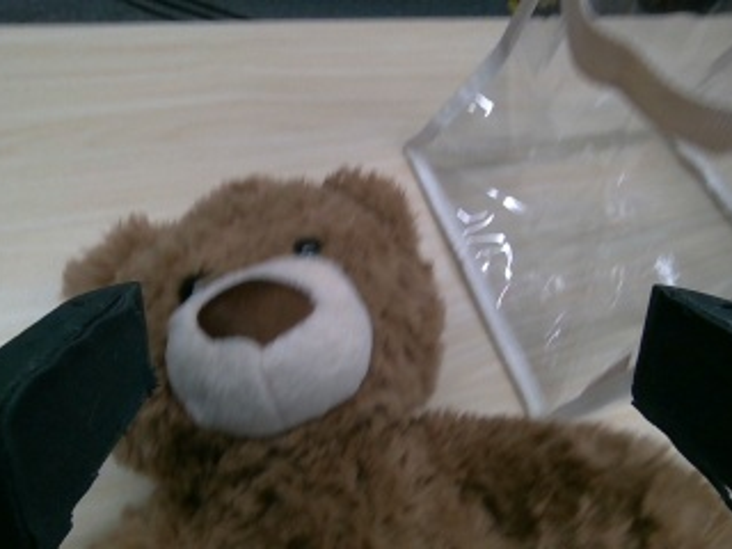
<question>For this image, determine the depth of the point at (110, 44).
[A] 7.6 inches
[B] 23.9 inches
[C] 13.4 inches
[D] 4.3 inches</question>
<answer>C</answer>
<question>How far back from the lens is the point at (424, 364)?
[A] 16.8 inches
[B] 11.1 inches
[C] 7.3 inches</question>
<answer>C</answer>
<question>From this vantage point, how far off is the bag wall at (550, 229)?
[A] 22.9 inches
[B] 13.7 inches</question>
<answer>B</answer>
<question>need distance the point at (147, 257) to the bag wall at (550, 229)
[A] 3.6 inches
[B] 10.7 inches
[C] 6.2 inches
[D] 18.4 inches</question>
<answer>B</answer>
<question>Is the point at (367, 355) further away from the camera than the point at (344, 99)?
[A] Yes
[B] No</question>
<answer>B</answer>
